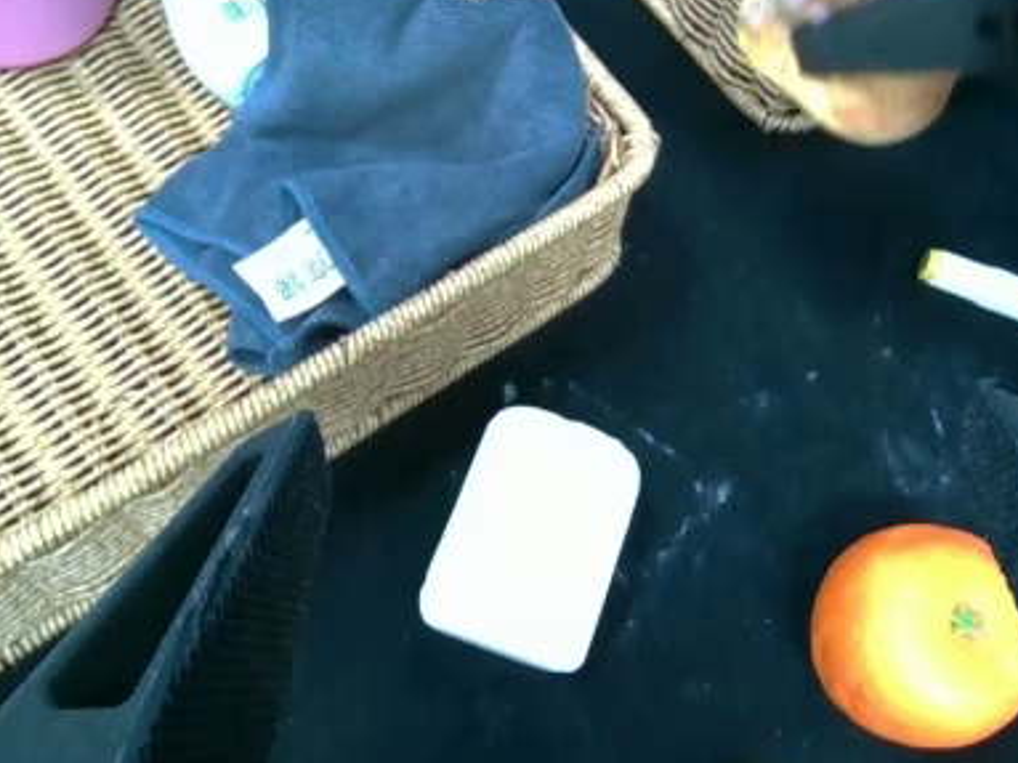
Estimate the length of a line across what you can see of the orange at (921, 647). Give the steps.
Real span ≈ 7.1 cm
Opposite edges: (871, 535), (964, 744)
Span in pixels = √((964 - 871)² + (744 - 535)²) = 229 px
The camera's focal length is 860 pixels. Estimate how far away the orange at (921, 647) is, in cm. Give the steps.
Distance from the camera = focal length · real span / span in pixels = 860 · 7.1 / 229 = 26.7 cm
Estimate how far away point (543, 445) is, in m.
0.31
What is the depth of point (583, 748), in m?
0.29
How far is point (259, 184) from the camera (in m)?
0.33
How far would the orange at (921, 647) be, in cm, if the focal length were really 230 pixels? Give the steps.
Distance from the camera = focal length · real span / span in pixels = 230 · 7.1 / 229 = 7.1 cm
